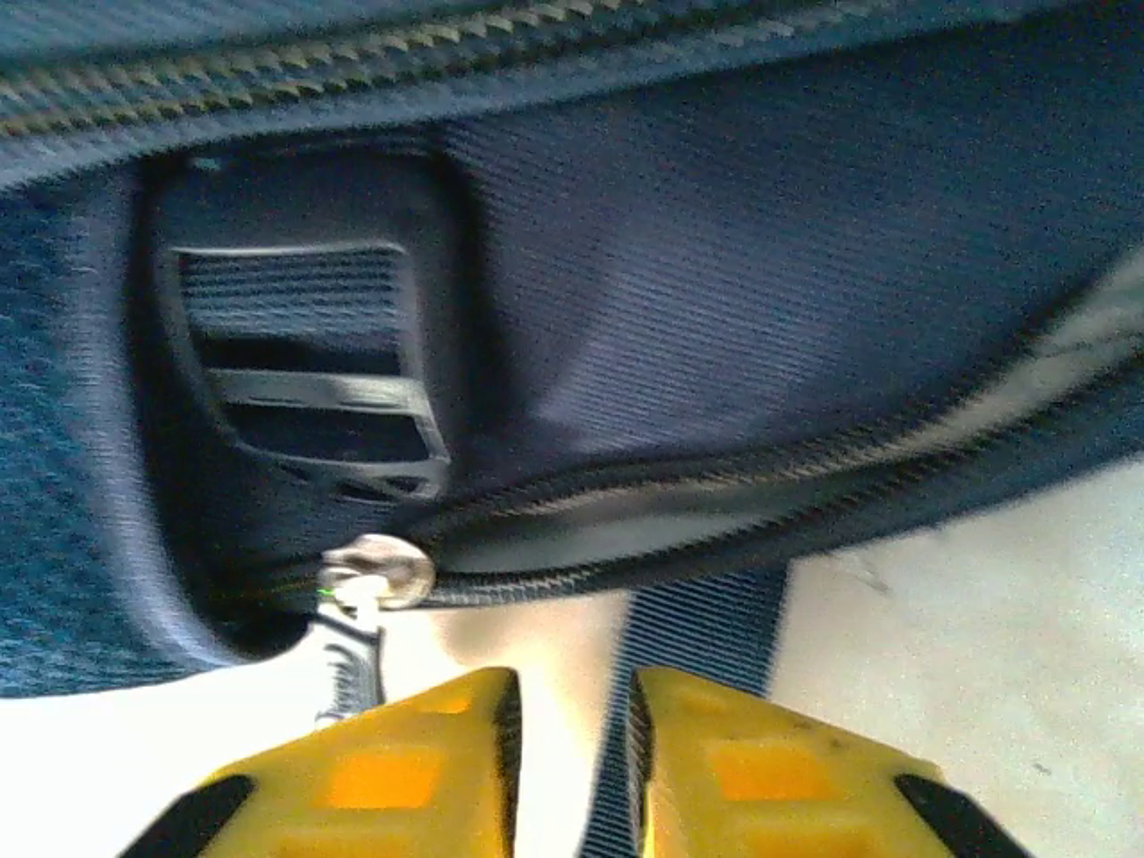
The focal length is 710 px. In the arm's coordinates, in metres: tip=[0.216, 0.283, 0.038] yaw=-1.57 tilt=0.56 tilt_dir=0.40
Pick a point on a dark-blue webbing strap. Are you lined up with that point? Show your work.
Dark-blue webbing strap: at (698, 626)
Going straight down, the gripper lands at: (617, 650)
Gap right in the image ≈ 0.015 m
Gap up in the image ≈ 0.007 m
Image right, in the arm's axes = (cos(yaw), sin(yaw)) = (cos(-1.57), sin(-1.57)) = (0.001, -1.000)
Image up, in the arm's axes = (-sin(yaw), cos(yaw)) = (1.000, 0.001)
Move = gap right × image right + gap up × image up = 0.015 × (0.001, -1.000) + 0.007 × (1.000, 0.001) = (0.007, -0.015) m
New position = tip + move = (0.216, 0.283) + (0.007, -0.015) = (0.223, 0.268) m
Distance to move = √(0.007² + (-0.015)²) = 0.017 m
Lined up (within 0.02 m)? 0.017 < 0.02, so yes
